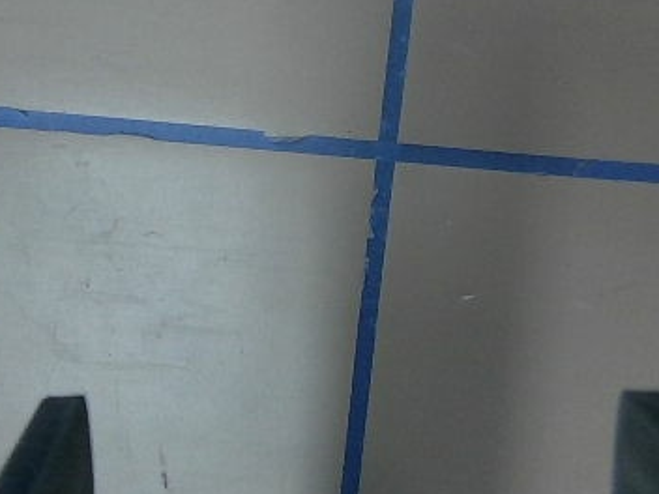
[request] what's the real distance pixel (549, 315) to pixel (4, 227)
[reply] Around 29.3 centimeters, point to point.
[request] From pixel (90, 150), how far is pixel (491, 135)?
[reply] Around 20.8 centimeters, point to point.
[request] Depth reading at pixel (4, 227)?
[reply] That's 45.9 centimeters.
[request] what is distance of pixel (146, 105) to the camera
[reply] Maybe 44.7 centimeters.
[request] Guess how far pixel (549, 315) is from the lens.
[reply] 47.4 centimeters.
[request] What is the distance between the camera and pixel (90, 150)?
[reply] 45.1 centimeters, roughly.
